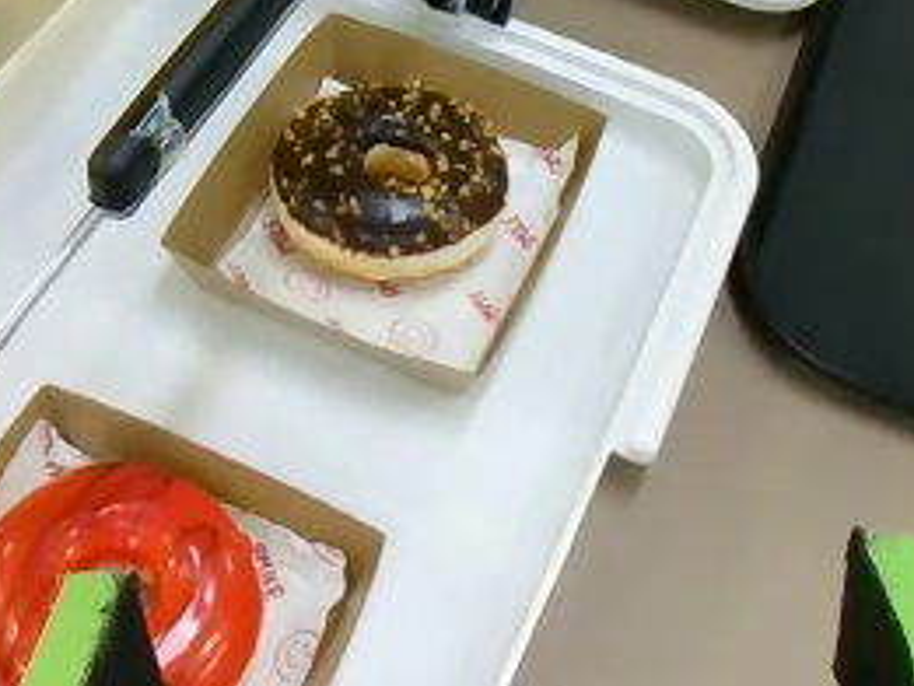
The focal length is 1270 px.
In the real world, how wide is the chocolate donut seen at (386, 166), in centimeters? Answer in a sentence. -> The chocolate donut seen at (386, 166) measures 9.1 centimeters across.
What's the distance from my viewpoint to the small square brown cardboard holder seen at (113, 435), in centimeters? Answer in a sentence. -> From the viewpoint of this photo, the small square brown cardboard holder seen at (113, 435) is 41.6 centimeters away.
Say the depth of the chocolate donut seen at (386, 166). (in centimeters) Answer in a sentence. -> In camera coordinates, the chocolate donut seen at (386, 166) has a depth of 50.0 centimeters.
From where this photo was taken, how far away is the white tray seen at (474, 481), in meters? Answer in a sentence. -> The z-distance from the camera to the white tray seen at (474, 481) is 0.446 meters.
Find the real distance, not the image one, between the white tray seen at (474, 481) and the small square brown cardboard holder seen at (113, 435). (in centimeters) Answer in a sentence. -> Measured in 3D, the distance from the white tray seen at (474, 481) to the small square brown cardboard holder seen at (113, 435) is 12.8 centimeters.
